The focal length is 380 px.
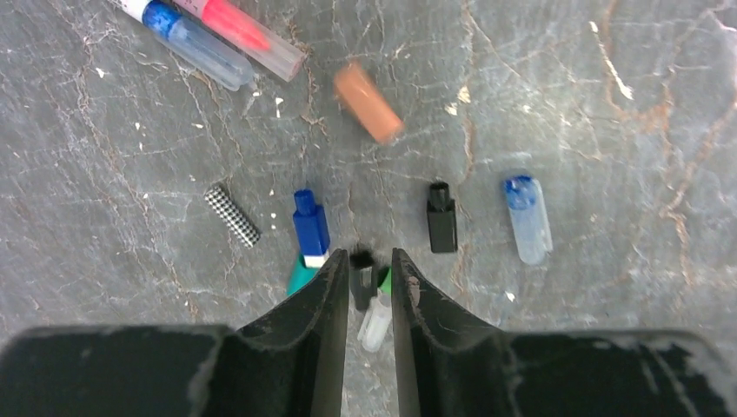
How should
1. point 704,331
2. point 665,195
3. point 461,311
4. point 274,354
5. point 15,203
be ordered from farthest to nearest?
point 15,203
point 704,331
point 665,195
point 461,311
point 274,354

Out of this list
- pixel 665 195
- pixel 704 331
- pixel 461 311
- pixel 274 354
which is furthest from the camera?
pixel 704 331

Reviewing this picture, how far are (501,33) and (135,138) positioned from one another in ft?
0.571

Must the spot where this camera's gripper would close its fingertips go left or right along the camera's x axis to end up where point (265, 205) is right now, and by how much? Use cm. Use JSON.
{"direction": "left", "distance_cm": 5.4}

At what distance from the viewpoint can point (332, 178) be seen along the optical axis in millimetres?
179

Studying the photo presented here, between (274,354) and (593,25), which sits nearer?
(274,354)

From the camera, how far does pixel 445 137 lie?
0.527 feet

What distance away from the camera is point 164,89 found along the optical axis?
6.64 inches

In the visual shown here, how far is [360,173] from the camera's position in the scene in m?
0.176

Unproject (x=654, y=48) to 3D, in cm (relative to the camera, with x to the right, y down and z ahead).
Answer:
(10.0, -5.8, 13.2)

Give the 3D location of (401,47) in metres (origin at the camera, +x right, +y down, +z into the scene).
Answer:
(0.011, -0.063, 0.145)

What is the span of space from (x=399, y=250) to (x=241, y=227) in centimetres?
9.5

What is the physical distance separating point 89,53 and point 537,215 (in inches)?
8.27

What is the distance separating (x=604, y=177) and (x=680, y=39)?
0.180ft

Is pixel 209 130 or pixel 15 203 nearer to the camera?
pixel 209 130

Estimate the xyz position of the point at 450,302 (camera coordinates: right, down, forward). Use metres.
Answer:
(0.019, 0.023, 0.092)

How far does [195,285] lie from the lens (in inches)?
9.16

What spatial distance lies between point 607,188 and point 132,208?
0.787 feet

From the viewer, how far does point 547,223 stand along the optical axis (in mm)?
168

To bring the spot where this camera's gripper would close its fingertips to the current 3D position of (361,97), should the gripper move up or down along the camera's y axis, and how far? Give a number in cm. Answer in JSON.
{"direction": "up", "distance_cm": 6.3}

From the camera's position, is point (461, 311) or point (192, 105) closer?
point (461, 311)

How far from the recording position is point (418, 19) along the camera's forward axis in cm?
13.9

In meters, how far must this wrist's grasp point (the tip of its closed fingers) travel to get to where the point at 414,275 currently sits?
0.041

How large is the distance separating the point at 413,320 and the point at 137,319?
25.6cm

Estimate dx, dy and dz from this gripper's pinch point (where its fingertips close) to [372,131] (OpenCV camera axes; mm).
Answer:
(1, -51, 6)

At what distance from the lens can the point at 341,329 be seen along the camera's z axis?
0.109 m

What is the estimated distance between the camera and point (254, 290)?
0.745 feet
